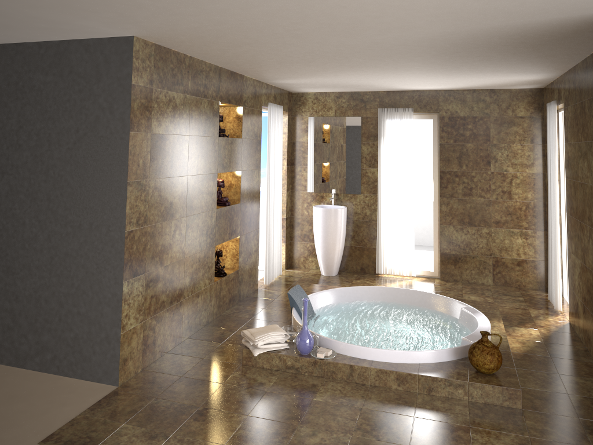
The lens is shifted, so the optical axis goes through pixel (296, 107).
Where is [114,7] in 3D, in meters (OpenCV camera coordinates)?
(-1.07, -0.59, 2.96)

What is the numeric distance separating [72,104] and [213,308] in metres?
2.43

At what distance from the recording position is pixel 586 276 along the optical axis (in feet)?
14.2

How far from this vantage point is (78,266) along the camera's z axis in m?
3.70

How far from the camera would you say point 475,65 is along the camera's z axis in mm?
4774

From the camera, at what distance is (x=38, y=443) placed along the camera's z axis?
2.83 metres

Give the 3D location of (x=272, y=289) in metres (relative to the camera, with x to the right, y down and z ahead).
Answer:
(-0.29, 2.18, 5.99)

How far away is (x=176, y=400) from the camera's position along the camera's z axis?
3.33 m

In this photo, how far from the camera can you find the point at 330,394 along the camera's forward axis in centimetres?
344

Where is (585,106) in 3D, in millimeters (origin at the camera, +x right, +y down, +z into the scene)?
(2484, -4, 4299)

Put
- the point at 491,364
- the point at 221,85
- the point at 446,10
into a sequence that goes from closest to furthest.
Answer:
the point at 446,10, the point at 491,364, the point at 221,85

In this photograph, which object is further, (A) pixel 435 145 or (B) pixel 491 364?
(A) pixel 435 145

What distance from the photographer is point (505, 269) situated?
630 centimetres

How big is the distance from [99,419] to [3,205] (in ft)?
5.93

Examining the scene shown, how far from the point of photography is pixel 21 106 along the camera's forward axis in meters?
3.98

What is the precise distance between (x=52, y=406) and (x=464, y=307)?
3516 mm

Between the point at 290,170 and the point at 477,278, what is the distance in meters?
2.84

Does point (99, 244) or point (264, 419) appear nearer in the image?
point (264, 419)

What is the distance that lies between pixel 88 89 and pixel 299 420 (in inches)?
107

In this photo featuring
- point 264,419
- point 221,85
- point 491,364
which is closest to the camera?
point 264,419

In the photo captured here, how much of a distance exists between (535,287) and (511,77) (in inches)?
106

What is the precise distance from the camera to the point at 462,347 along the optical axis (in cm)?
380
